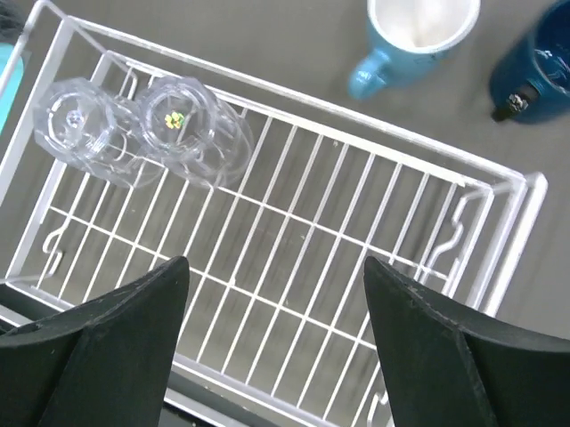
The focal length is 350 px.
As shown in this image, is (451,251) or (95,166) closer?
(95,166)

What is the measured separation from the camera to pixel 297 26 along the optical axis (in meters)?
0.389

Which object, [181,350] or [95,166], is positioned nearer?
[95,166]

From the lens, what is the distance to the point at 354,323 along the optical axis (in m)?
0.362

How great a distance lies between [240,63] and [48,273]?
0.331 metres

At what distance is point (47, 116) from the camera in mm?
271

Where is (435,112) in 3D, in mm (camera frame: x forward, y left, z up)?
(367, -159, 110)

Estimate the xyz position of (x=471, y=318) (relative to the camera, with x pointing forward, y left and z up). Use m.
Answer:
(0.083, -0.045, -0.025)

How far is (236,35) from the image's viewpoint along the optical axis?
397 mm

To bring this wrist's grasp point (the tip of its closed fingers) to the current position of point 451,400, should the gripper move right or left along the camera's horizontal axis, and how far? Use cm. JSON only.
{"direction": "right", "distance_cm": 3.9}

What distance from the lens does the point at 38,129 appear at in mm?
269

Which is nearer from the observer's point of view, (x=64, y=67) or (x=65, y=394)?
(x=65, y=394)

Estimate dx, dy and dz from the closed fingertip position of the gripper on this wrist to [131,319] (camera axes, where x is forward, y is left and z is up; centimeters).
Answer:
(-5.9, 3.6, -0.7)

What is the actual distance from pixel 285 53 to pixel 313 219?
0.619 feet

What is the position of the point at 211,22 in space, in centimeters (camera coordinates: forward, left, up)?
(40.1, 8.5, 22.5)

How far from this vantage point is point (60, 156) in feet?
0.878

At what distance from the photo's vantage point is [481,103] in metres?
0.362

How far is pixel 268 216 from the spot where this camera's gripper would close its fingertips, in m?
0.232

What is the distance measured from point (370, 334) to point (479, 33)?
338 mm

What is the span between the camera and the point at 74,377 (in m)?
0.066

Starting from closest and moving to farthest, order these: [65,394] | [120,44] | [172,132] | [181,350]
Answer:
[65,394]
[172,132]
[181,350]
[120,44]

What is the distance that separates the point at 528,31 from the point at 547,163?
0.439ft

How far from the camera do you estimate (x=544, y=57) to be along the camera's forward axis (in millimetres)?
343

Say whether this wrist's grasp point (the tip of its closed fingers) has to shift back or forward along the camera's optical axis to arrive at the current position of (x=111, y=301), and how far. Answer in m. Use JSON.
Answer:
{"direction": "back", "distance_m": 0.055}

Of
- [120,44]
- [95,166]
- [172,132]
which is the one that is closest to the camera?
[172,132]

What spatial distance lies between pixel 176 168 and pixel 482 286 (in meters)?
0.250

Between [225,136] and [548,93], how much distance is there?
26.9cm
